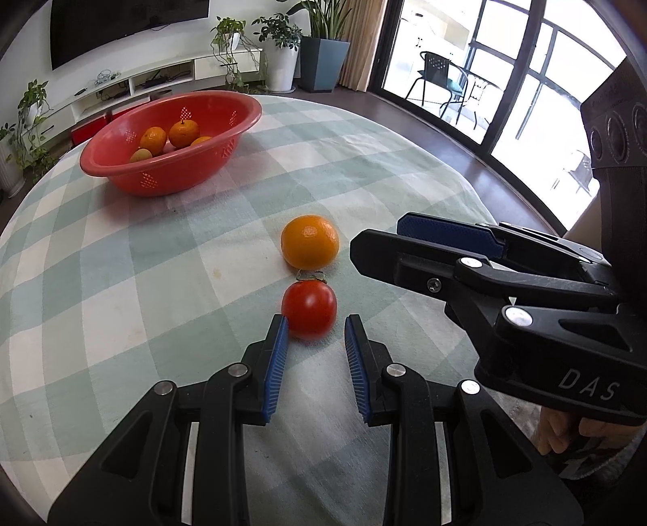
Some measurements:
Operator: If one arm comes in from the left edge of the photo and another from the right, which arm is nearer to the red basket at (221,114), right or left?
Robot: Left
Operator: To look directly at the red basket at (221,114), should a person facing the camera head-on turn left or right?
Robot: Right
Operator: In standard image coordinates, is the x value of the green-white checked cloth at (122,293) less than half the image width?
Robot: Yes
